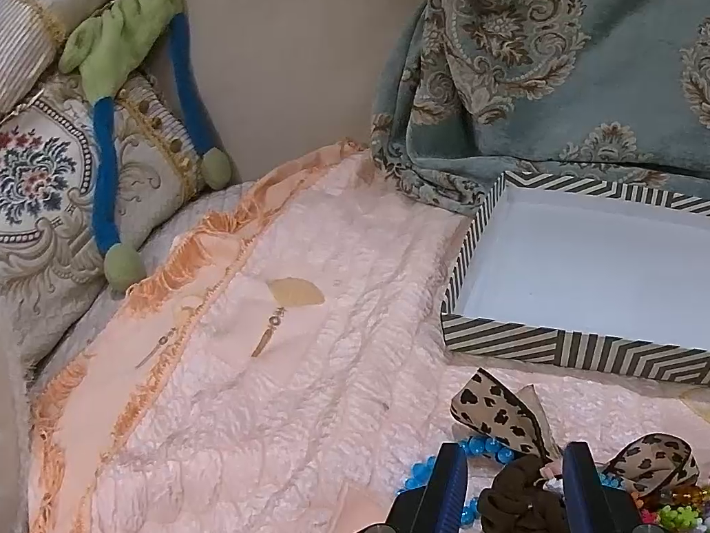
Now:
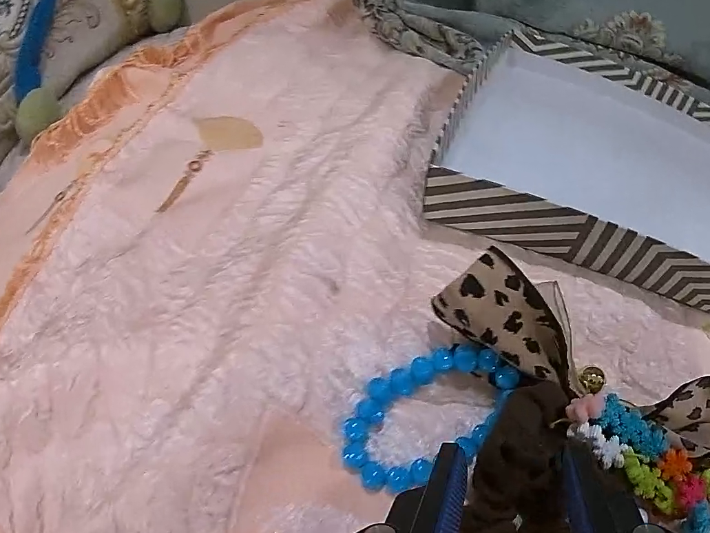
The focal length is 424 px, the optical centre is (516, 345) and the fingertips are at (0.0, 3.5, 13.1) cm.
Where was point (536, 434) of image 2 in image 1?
[520, 489]
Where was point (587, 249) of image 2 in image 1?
[566, 354]
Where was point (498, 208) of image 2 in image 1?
[496, 336]
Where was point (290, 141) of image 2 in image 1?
[344, 298]
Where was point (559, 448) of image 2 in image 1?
[537, 496]
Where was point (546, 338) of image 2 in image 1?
[527, 425]
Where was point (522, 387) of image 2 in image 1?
[514, 460]
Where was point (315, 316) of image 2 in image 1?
[374, 427]
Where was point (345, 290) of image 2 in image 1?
[393, 408]
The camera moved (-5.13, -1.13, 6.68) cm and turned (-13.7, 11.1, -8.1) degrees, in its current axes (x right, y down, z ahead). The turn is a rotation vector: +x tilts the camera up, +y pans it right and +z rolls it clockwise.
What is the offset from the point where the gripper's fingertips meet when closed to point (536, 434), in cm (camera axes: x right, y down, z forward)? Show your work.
Same point in image 1: (520, 489)
Lens distortion: small
Without the rotation = (520, 489) rotated by (13.7, -11.1, 8.1) degrees = (426, 378)
Shift in x = 426 - 536 = -110 px
Pixels from centre = 426 - 516 = -90 px
Depth = (focal length * move right - pixels from centre * move ahead) / shift = (424 * (-5.13) - (-90) * 6.68) / (-110) = (-2175.12 - (-601.2)) / (-110) = -1573.92 / (-110) = 14.3 cm
Right of the camera = (x - centre x) * depth / focal length = (536 - 516) * 14.3 / 424 = 0.7 cm
Down from the camera = (y - centre y) * depth / focal length = (434 - 345) * 14.3 / 424 = 3.0 cm
Offset = (right, down, depth) - fingertips = (0.7, 3.0, 14.3) - (0.0, 3.5, 13.1) = (0.7, -0.5, 1.2) cm
Would the fingertips close on that exact spot? maybe
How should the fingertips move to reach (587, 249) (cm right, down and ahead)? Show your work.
Same point in image 1: (566, 354)
Lens distortion: small
Without the rotation = (566, 354) rotated by (13.7, -11.1, 8.1) degrees = (489, 253)
Shift in x = 489 - 587 = -98 px
Pixels from centre = 489 - 516 = -27 px
Depth = (focal length * move right - pixels from centre * move ahead) / shift = (424 * (-5.13) - (-27) * 6.68) / (-98) = (-2175.12 - (-180.36)) / (-98) = -1994.76 / (-98) = 20.4 cm
Right of the camera ~ 3.5 cm
Down from the camera ~ -4.8 cm
Offset = (right, down, depth) - fingertips = (3.5, -4.8, 20.4) - (0.0, 3.5, 13.1) = (3.5, -8.3, 7.3) cm
Would the fingertips close on that exact spot? no
